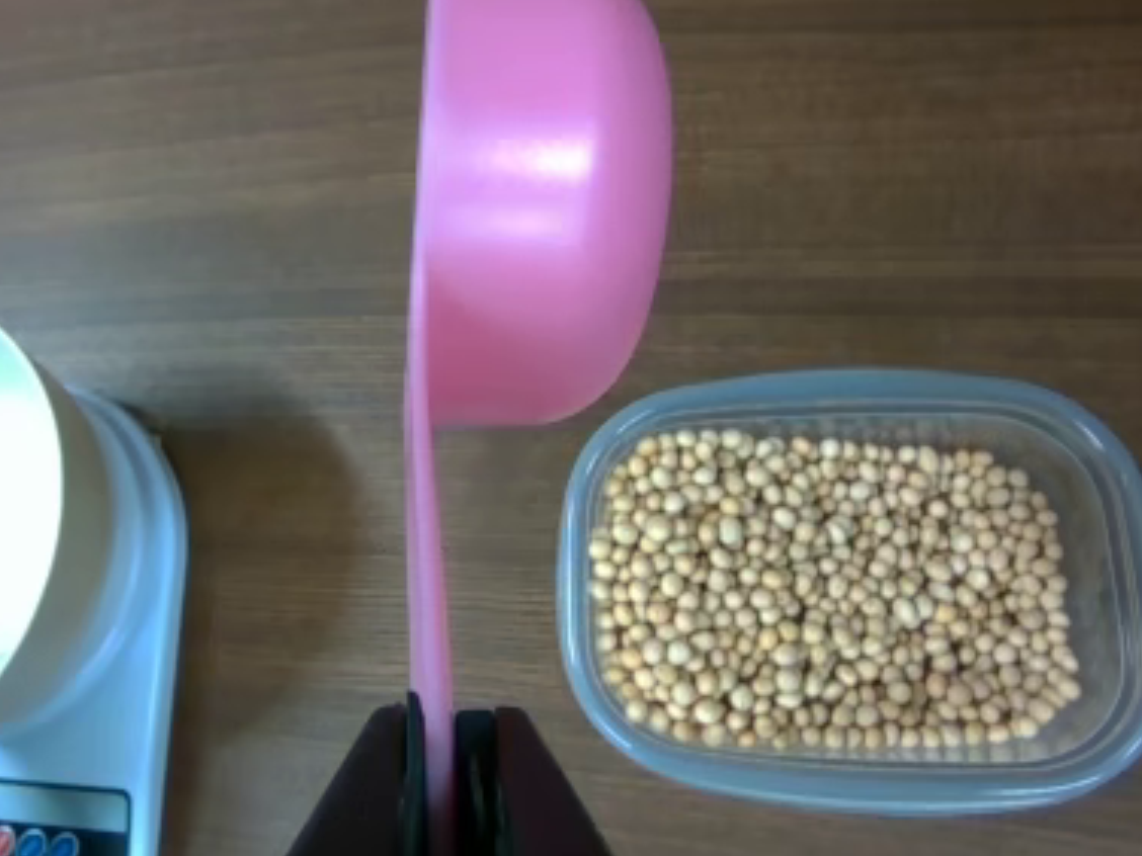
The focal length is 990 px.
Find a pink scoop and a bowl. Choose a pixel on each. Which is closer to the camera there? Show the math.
Pink scoop: at (548, 110), depth: about 11.2 cm
Bowl: at (885, 408), depth: about 28.9 cm
Compare the depths: 11.2 < 28.9
Closer: pink scoop
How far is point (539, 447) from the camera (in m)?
0.382
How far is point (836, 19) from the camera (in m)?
0.400
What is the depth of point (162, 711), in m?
0.373
